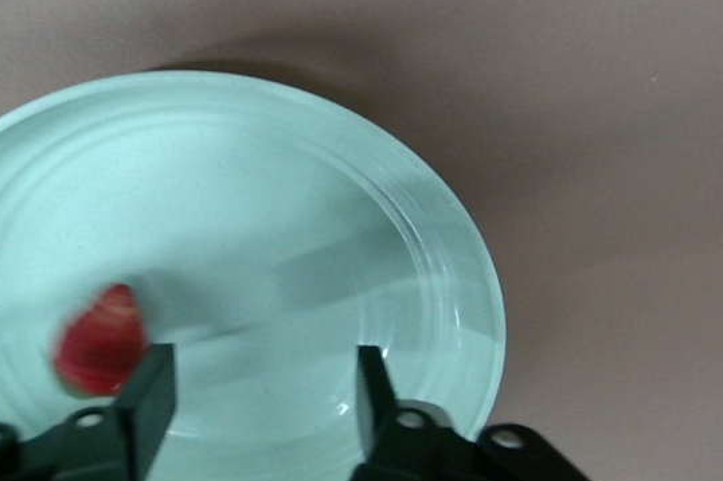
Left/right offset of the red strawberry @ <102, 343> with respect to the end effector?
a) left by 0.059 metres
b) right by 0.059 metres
a)
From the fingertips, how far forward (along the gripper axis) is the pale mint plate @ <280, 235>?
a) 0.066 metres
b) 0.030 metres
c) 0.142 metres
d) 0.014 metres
d)
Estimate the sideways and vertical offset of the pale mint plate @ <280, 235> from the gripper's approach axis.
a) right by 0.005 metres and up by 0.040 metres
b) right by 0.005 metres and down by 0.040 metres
a)
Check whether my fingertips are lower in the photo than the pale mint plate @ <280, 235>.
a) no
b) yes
b)
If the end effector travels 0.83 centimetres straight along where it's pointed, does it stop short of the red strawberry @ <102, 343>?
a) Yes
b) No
a)
